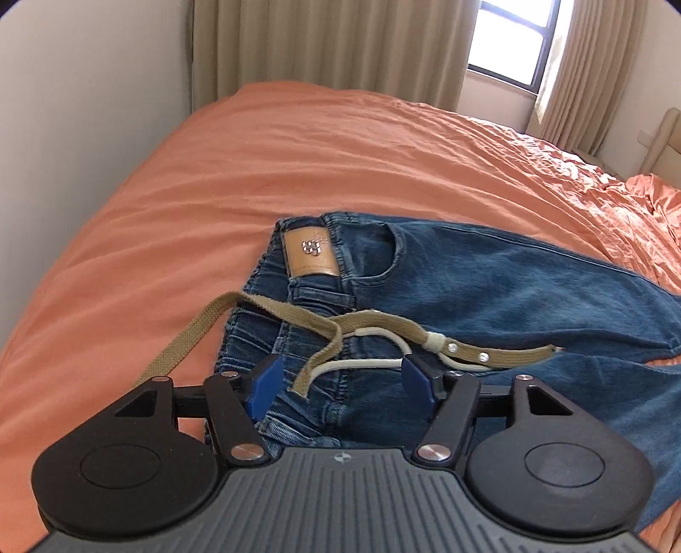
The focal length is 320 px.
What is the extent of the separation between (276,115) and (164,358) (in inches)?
23.58

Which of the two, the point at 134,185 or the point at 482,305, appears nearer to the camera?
the point at 482,305

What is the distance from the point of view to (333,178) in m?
0.442

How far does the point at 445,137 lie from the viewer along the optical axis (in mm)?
730

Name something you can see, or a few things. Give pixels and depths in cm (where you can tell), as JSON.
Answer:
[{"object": "white wall", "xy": [85, 128]}, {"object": "loose khaki belt", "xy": [324, 328], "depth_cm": 24.7}]

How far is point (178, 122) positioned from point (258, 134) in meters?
1.126

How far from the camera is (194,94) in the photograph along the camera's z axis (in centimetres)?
133.7

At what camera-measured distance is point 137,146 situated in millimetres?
991

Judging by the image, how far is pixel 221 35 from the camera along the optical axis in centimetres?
113.8

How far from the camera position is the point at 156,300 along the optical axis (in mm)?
256

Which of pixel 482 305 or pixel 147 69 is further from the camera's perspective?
pixel 147 69

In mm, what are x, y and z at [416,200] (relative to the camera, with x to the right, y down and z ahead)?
(113, -123, 455)

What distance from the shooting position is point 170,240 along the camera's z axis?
30.9 cm

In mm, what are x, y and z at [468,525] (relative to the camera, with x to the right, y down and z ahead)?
(22, 41, 39)

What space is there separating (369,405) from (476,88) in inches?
74.05

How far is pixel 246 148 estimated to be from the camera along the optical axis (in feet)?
1.596

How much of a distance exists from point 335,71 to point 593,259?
1399 millimetres
